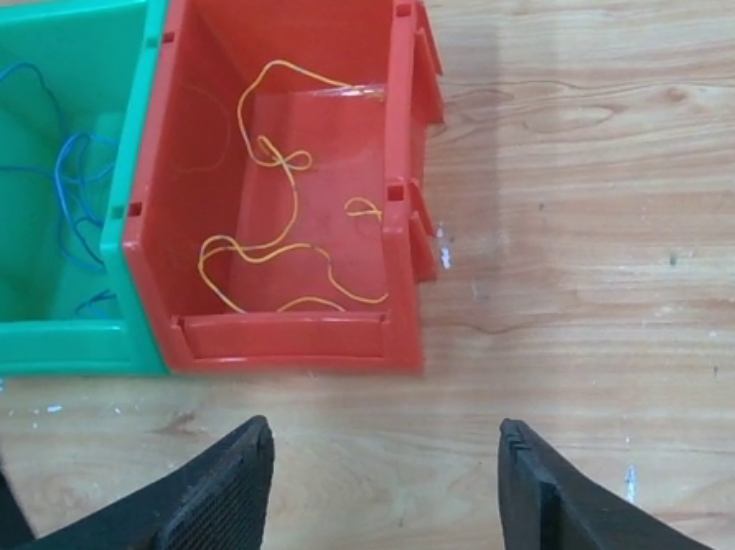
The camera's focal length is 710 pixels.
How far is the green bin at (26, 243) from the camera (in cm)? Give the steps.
Actual span ≈ 18.3 cm
Endpoints: (25, 373), (30, 6)
Span in pixels = √((30 - 25)² + (373 - 6)²) = 367 px
Distance = focal length · actual span / span in pixels = 710 · 18.3 / 367 = 35.4 cm
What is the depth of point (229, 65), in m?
0.369
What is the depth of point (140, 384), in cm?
36.3
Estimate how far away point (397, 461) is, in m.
0.322
